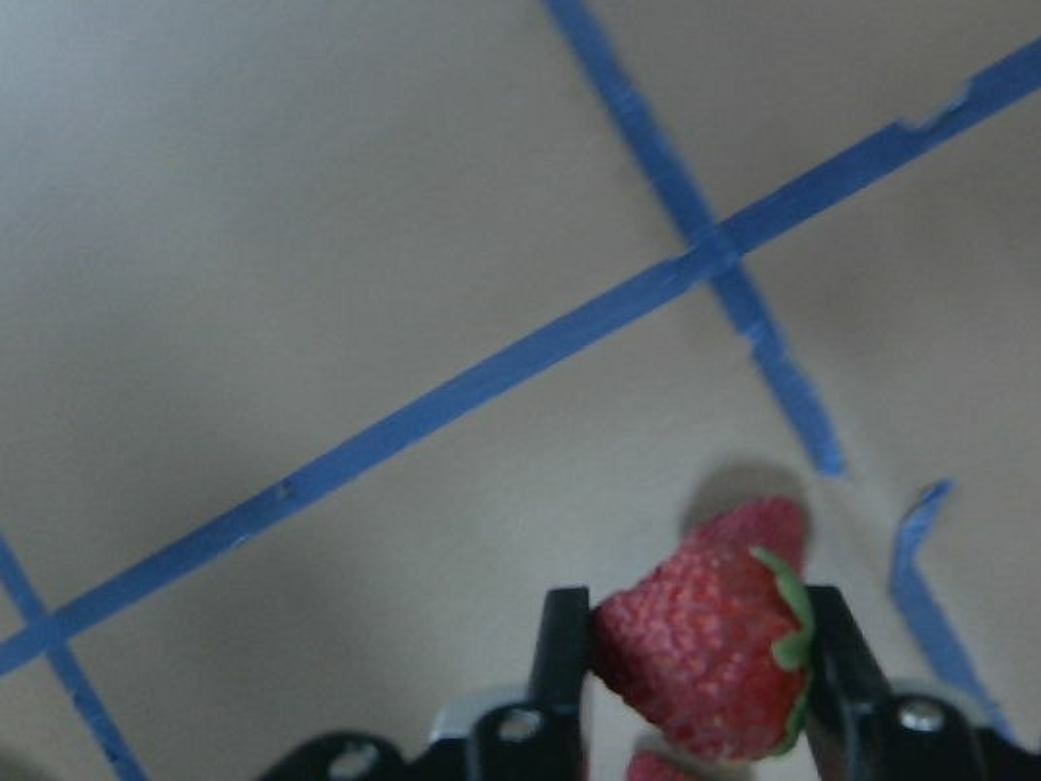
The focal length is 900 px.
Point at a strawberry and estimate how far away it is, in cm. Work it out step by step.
Pixel: (702, 645)
Edge pixels: (593, 629), (810, 629)
Span in the image = 810 − 593 = 217 px
True span ≈ 3.4 cm
Distance from the camera = focal length × true span / span in the image = 900 × 3.4 / 217 = 14.1 cm
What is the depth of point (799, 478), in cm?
22.4
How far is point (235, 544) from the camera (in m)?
0.26
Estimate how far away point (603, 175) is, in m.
0.22
